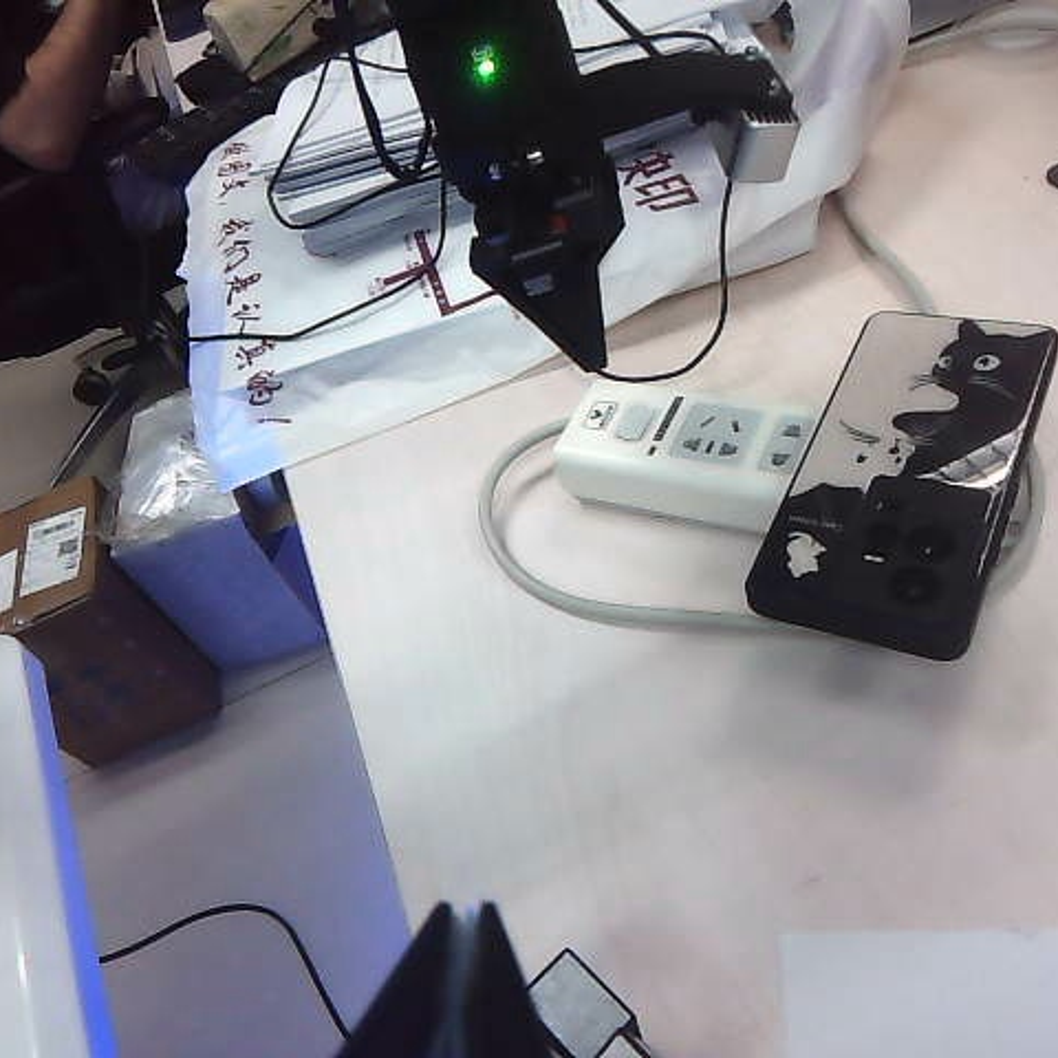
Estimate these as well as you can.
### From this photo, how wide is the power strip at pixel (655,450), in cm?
Looks like 5.9 cm.

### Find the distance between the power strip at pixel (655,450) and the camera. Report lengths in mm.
Maybe 453 mm.

